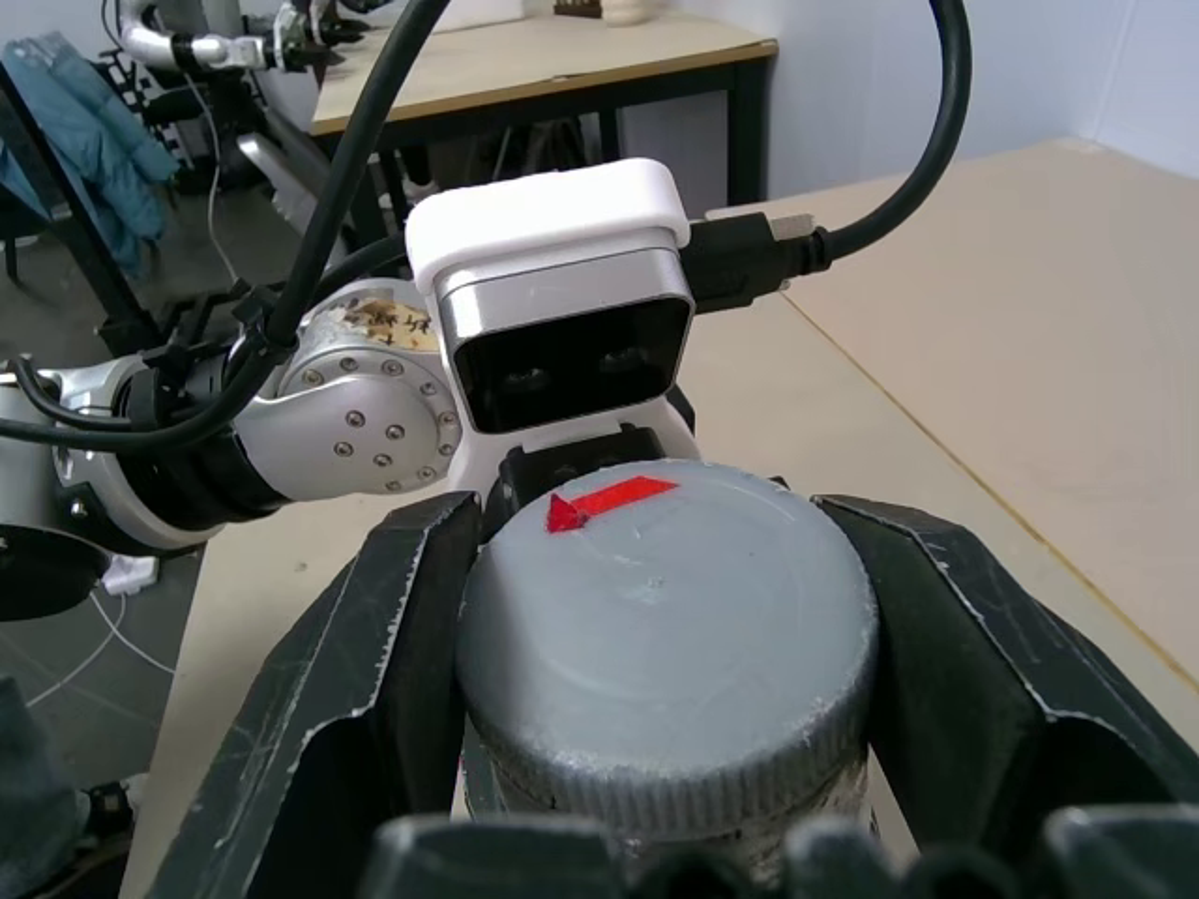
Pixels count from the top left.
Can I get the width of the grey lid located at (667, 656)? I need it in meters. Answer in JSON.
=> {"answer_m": 0.04}
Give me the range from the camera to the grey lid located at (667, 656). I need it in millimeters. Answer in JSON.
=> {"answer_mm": 75}
